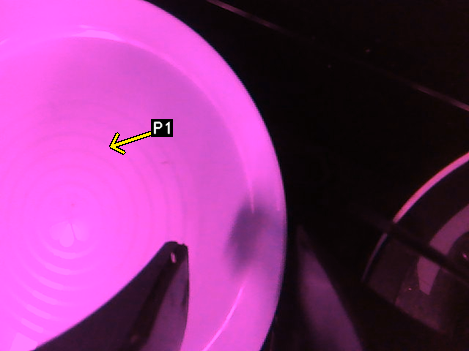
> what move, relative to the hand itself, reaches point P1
2.1 inches left / 1.1 inches up / 1.6 inches forward
